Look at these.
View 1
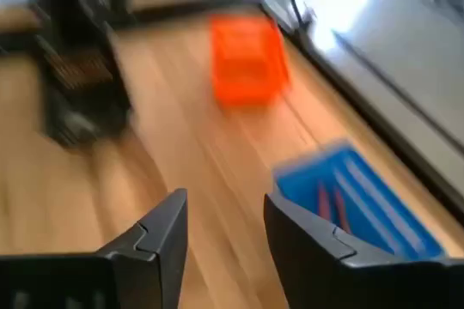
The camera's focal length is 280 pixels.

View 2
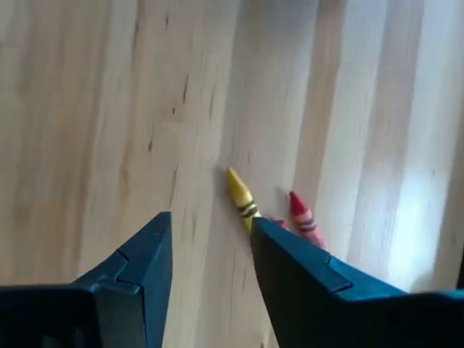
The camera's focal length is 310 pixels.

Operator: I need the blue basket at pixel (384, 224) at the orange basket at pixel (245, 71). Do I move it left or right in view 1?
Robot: left
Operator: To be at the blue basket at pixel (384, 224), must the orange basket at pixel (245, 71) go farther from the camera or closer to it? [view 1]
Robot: closer
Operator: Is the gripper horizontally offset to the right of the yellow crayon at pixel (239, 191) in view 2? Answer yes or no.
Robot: No.
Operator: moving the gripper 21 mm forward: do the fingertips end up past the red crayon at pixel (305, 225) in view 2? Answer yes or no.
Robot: No.
